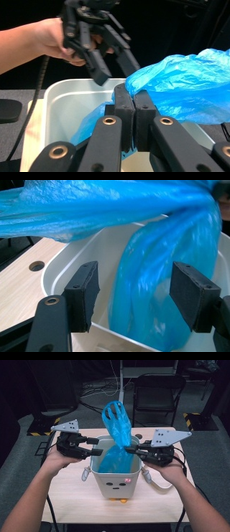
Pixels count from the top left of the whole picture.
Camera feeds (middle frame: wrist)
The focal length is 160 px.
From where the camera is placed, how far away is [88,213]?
142 mm

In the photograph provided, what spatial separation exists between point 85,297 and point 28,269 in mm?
523

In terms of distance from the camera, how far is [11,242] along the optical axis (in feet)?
5.058

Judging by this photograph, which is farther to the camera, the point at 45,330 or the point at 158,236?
the point at 158,236

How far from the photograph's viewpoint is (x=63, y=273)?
160 mm

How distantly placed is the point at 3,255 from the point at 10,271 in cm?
112.0

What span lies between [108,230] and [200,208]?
0.401 ft

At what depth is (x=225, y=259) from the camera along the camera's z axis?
0.181 metres

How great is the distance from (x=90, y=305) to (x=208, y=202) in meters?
0.136

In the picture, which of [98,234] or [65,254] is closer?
[65,254]

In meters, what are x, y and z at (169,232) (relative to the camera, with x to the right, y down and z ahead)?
(0.056, -0.034, 0.155)

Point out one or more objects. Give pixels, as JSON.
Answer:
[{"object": "bag", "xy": [149, 298]}]

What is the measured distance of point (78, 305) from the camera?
77 mm

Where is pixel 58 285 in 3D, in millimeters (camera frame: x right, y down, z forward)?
(-54, 18, 153)

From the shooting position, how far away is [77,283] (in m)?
0.081

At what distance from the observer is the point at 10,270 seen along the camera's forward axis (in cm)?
51.8

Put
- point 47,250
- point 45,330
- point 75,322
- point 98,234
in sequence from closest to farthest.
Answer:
point 45,330
point 75,322
point 98,234
point 47,250

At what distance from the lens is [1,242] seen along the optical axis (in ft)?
5.024
